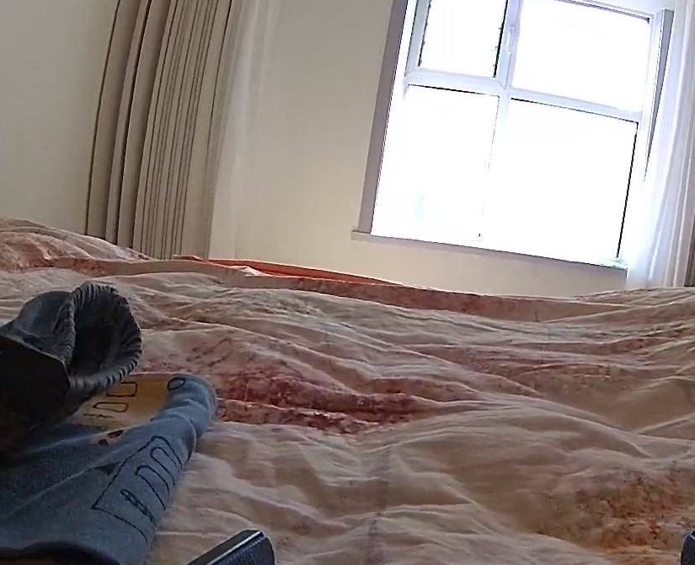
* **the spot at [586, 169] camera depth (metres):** 3.313
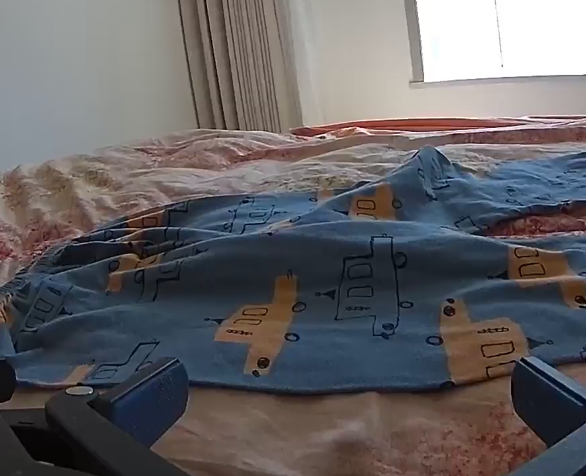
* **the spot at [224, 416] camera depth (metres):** 0.226
